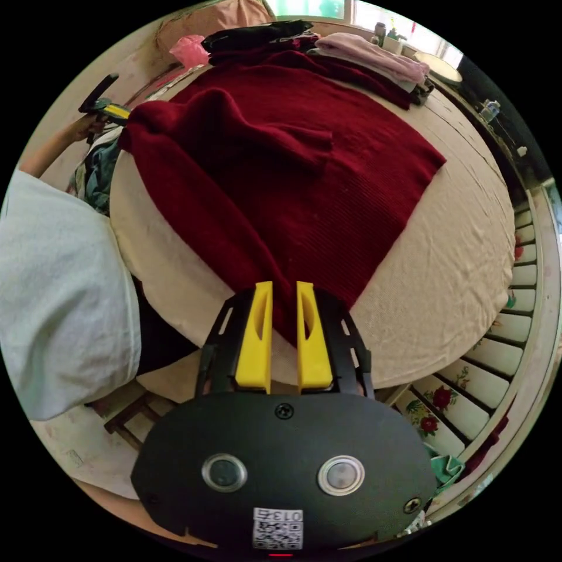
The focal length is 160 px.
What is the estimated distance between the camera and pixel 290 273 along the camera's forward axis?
188 mm

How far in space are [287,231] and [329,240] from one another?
5.1cm

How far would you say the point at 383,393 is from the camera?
0.76 m

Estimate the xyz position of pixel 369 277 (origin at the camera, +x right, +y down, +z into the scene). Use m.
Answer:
(0.107, -0.009, 0.185)

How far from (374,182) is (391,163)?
64 millimetres

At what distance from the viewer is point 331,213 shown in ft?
0.60

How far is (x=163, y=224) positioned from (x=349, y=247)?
28.2 centimetres

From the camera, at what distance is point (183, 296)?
0.21 metres

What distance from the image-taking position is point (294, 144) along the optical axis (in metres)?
0.17

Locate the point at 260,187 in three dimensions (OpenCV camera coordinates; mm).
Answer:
(-29, -127, 191)

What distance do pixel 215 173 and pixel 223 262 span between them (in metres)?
0.14

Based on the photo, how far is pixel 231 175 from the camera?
0.19 metres

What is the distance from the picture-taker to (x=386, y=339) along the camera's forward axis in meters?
0.19

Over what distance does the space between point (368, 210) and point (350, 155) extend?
0.307ft

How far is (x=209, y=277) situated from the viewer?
8.18 inches

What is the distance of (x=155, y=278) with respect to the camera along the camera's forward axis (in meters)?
0.22

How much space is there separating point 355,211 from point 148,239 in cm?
32.3

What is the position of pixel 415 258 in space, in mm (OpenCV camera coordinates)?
(188, -37, 184)
